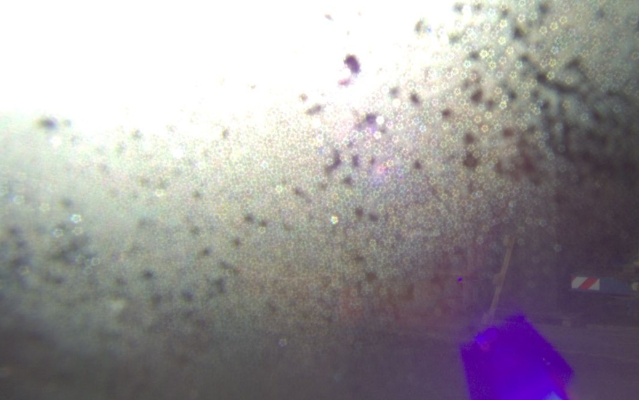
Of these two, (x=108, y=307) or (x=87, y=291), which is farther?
(x=87, y=291)

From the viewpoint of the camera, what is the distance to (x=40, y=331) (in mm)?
8429

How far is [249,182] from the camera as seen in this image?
21.5m

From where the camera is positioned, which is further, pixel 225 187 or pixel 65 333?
pixel 225 187

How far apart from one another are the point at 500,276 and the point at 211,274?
6.17m

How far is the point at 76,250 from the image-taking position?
15217 millimetres

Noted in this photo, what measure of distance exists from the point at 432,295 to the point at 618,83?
8.45 meters

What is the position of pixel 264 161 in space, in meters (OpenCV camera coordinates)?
(-2.51, -1.79, 30.04)

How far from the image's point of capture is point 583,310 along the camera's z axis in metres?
7.88

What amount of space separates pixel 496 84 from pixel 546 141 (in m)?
8.09

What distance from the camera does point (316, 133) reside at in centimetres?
2322

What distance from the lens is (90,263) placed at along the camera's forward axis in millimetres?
14190

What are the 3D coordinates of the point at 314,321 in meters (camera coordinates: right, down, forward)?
(-0.05, 1.62, 8.47)

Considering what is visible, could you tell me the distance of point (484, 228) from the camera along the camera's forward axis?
909cm

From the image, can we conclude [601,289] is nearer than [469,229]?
Yes

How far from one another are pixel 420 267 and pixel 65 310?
19.1ft

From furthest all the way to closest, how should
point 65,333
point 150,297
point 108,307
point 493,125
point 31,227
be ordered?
point 493,125 > point 31,227 > point 150,297 > point 108,307 > point 65,333

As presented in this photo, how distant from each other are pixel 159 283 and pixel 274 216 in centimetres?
1069

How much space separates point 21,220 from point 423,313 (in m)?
10.5

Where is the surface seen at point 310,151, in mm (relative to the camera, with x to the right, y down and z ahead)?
(-305, -2040, 27101)

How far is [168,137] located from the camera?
87.9ft

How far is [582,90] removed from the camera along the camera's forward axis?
47.7 feet

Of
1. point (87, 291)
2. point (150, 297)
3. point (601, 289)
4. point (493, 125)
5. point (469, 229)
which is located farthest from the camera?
point (493, 125)
